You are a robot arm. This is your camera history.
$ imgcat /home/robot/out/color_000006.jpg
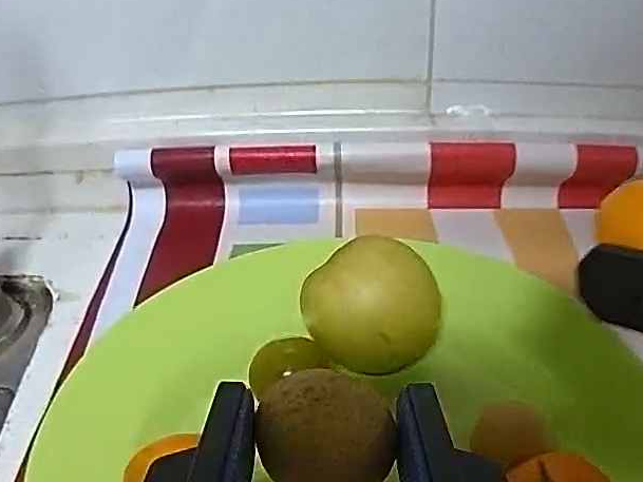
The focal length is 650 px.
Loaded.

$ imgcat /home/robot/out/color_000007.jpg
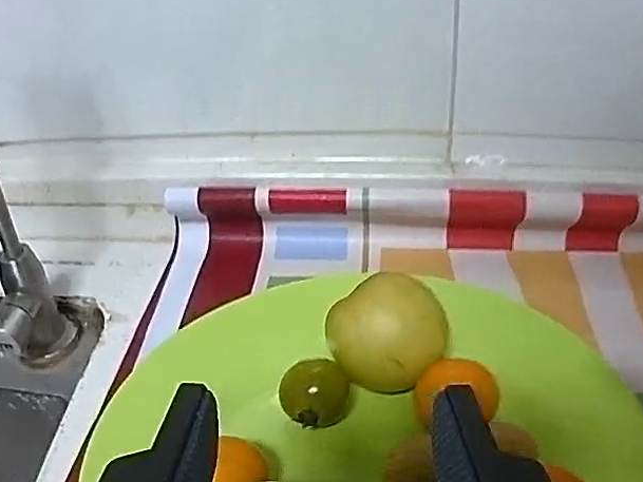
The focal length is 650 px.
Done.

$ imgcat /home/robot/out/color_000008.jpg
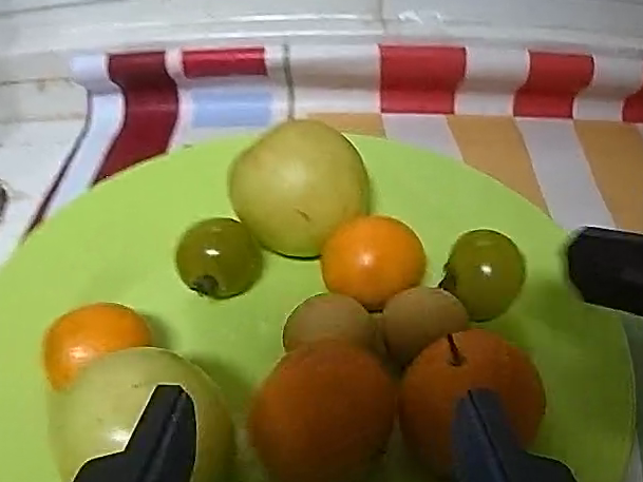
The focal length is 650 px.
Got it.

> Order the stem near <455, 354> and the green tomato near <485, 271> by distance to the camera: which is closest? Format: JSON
{"answer": "stem"}
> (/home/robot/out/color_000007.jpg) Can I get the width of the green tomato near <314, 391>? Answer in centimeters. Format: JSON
{"answer_cm": 2.9}
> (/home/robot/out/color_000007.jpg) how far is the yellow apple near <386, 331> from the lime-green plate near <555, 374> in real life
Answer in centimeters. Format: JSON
{"answer_cm": 7.9}
